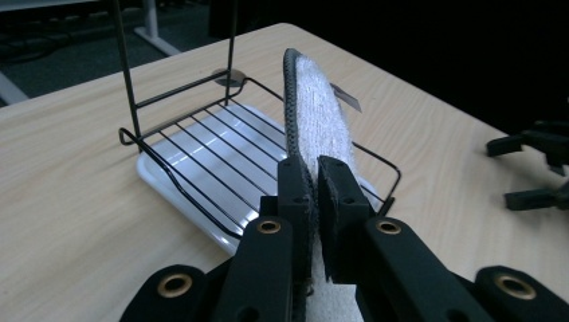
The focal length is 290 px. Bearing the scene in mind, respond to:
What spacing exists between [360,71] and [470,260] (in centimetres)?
33.8

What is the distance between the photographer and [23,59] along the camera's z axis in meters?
1.390

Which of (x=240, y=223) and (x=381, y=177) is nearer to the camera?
(x=240, y=223)

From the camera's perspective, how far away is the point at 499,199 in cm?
34.9

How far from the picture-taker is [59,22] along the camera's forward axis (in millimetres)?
1679

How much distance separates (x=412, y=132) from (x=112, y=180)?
368 mm

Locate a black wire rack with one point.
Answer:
(201, 161)

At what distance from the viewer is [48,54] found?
4.783 ft

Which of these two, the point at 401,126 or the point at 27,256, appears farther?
the point at 401,126

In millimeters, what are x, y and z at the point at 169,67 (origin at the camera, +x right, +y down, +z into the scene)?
(-153, -125, 386)

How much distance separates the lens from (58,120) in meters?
0.282

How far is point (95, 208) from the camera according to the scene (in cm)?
22.8

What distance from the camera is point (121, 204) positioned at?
0.772 feet

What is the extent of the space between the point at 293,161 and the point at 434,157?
1.090ft

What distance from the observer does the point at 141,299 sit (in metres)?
0.053

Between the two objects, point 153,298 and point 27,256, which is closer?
point 153,298

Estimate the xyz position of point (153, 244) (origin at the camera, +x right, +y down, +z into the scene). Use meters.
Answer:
(-0.099, 0.063, 0.218)

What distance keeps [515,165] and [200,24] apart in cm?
216.5
